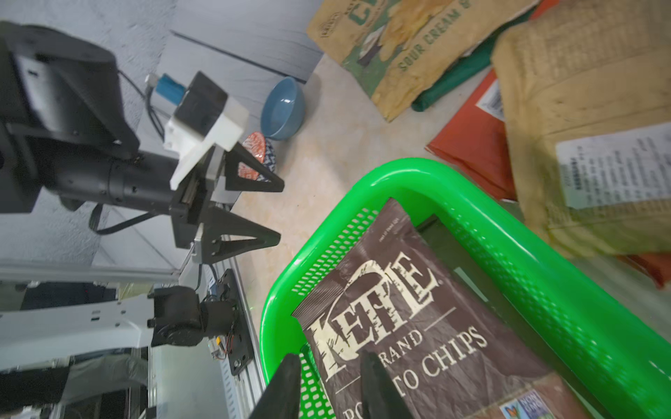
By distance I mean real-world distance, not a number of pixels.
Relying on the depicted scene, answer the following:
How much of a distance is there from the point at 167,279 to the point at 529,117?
827 mm

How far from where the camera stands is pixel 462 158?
239mm

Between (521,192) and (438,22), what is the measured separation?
18.9 cm

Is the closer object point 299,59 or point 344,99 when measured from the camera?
point 344,99

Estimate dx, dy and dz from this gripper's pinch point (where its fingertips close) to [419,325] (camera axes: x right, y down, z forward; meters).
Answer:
(0.070, 0.025, 0.092)

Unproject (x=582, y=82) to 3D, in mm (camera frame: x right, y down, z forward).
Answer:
(190, -99, 177)

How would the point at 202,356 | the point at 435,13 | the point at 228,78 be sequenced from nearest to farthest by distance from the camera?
the point at 435,13, the point at 228,78, the point at 202,356

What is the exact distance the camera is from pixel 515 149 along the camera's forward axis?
0.678 ft

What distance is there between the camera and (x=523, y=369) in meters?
0.147

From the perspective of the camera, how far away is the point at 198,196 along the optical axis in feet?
0.729

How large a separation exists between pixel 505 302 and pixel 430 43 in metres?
0.254

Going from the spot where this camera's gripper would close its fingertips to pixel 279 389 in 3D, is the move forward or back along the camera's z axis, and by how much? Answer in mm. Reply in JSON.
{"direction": "back", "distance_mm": 24}

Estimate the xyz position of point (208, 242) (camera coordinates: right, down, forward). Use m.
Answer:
(-0.118, 0.017, 0.227)

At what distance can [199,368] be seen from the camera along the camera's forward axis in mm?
540

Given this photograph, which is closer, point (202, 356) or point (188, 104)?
point (188, 104)

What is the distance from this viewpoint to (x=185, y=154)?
0.674 feet

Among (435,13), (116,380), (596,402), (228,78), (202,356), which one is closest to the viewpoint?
(596,402)

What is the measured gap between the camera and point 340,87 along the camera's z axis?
0.414 m

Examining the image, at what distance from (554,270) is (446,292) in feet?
0.210

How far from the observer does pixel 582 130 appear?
175 mm

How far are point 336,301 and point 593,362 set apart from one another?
0.177m

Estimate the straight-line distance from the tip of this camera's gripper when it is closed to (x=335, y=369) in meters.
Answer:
0.149

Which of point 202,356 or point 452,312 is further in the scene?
point 202,356

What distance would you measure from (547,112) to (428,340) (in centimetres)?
19.6

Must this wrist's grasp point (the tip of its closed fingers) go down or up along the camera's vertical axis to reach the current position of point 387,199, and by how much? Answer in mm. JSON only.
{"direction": "up", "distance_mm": 71}

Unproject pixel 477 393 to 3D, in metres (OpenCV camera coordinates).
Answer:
(0.100, 0.108, 0.159)

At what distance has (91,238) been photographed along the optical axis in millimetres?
552
